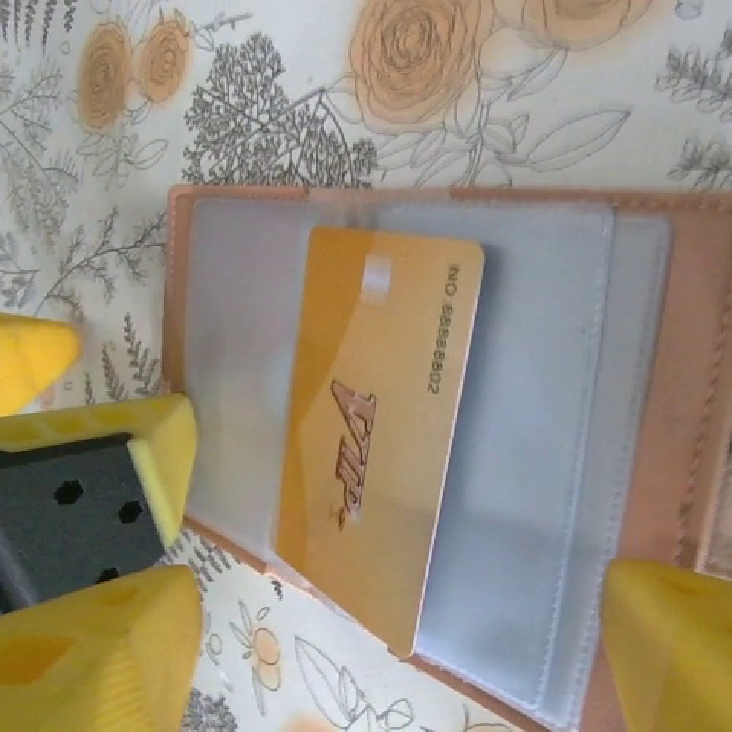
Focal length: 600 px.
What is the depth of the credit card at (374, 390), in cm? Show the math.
Actual size ≈ 8.6 cm
Edges: (340, 607), (399, 233)
Apparent size = √((399 - 340)² + (607 - 233)²) = 379 px
Depth = focal length × actual size / apparent size = 600 × 8.6 / 379 = 13.6 cm
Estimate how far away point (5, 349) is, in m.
0.210
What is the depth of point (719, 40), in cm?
10.0
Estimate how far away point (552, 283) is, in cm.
11.8
